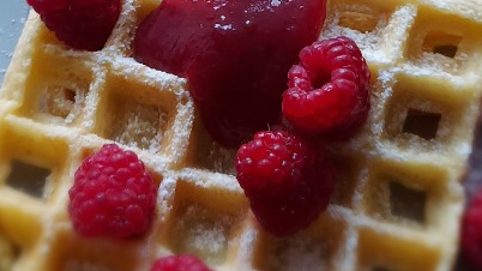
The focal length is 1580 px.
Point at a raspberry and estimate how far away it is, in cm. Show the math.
Location: (284, 180)
Edges: (258, 133), (308, 226)
Size in the image = √((308 - 258)² + (226 - 133)²) = 106 px
Actual size ≈ 2.3 cm
Depth = focal length × actual size / size in the image = 1580 × 2.3 / 106 = 34.3 cm
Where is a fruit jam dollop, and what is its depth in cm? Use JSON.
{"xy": [235, 36], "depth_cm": 35.8}
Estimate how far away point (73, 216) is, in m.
0.341
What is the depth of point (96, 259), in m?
0.342
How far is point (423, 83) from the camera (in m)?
0.364
